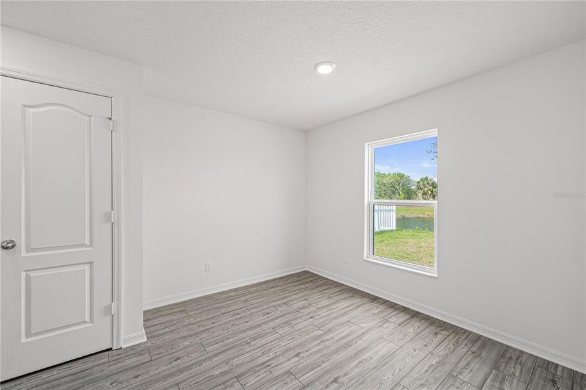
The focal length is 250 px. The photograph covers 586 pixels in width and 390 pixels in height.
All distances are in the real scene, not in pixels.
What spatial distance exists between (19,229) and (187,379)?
165cm

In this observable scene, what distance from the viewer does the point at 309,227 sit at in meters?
4.52

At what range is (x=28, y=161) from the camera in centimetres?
186

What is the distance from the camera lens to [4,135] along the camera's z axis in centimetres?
179

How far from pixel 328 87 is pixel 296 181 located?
2.02m

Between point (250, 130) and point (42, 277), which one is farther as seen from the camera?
point (250, 130)

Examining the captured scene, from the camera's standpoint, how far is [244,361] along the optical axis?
2.02 m

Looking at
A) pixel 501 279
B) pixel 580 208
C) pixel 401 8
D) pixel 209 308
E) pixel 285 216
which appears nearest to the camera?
pixel 401 8

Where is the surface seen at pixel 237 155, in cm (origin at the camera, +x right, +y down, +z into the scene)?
(-84, -61, 375)

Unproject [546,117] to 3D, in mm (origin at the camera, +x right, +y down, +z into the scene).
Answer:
(2100, -636, 2047)

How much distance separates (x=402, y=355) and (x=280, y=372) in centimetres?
104

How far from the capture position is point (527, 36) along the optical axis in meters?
1.87

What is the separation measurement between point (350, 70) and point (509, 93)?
1.45 metres

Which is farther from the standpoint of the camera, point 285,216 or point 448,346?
point 285,216

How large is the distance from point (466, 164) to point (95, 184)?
11.4 feet

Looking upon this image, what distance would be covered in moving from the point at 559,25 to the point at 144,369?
3968 mm

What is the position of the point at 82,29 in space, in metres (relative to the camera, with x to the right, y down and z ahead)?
(-1.57, -1.23, 1.84)

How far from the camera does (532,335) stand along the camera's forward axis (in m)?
2.09

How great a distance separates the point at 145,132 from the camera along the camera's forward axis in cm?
298

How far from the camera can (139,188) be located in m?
2.30

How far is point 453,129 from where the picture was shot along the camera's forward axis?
103 inches

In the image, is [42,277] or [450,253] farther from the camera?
[450,253]

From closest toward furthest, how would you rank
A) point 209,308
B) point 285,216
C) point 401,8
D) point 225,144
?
point 401,8, point 209,308, point 225,144, point 285,216
